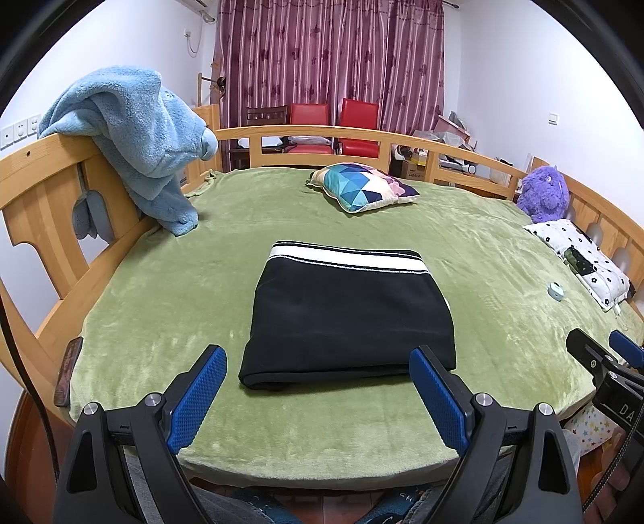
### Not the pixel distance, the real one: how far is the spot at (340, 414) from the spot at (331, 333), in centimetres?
Best guess: 11.1 cm.

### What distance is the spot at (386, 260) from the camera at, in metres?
Close to 0.463 m.

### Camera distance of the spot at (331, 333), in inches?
The depth is 13.1 in.

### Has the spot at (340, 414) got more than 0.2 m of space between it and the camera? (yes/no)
Yes

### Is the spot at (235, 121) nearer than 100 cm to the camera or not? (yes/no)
No

